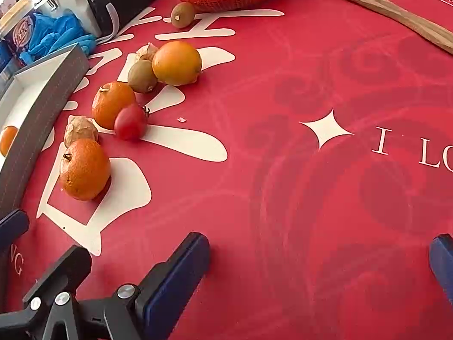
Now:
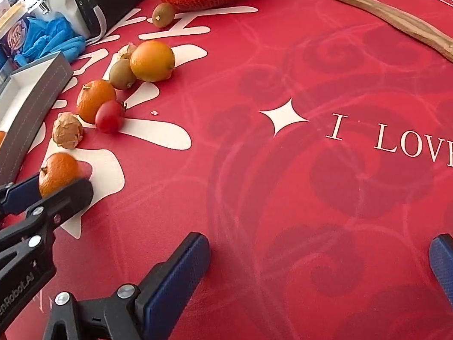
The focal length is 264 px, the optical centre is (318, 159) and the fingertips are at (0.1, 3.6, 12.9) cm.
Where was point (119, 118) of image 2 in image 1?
[142, 124]
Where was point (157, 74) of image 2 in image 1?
[183, 77]
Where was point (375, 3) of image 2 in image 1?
[402, 12]
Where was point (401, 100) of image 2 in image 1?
[439, 115]
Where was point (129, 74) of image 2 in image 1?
[150, 76]
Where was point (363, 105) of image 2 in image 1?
[405, 119]
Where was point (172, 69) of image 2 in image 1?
[199, 72]
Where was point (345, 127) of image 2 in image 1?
[389, 142]
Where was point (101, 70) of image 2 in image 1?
[116, 71]
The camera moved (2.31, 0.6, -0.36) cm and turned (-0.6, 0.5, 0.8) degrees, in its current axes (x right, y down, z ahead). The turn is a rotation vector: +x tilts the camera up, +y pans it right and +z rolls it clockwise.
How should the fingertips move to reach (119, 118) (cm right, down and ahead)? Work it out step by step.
Match in image 1: (142, 124)
Lens distortion: too large to triangulate
Depth ~ 14.0 cm
Right of the camera ~ -13.5 cm
Down from the camera ~ -2.8 cm
Offset = (right, down, depth) - fingertips = (-13.5, -2.8, 14.0) - (0.1, 3.6, 12.9) = (-13.6, -6.4, 1.1) cm
Between the fingers? no
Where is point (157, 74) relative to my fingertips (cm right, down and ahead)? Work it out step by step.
Match in image 1: (183, 77)
Lens distortion: too large to triangulate
Depth ~ 15.9 cm
Right of the camera ~ -11.8 cm
Down from the camera ~ -6.2 cm
Offset = (right, down, depth) - fingertips = (-11.8, -6.2, 15.9) - (0.1, 3.6, 12.9) = (-11.9, -9.8, 3.0) cm
Between the fingers? no
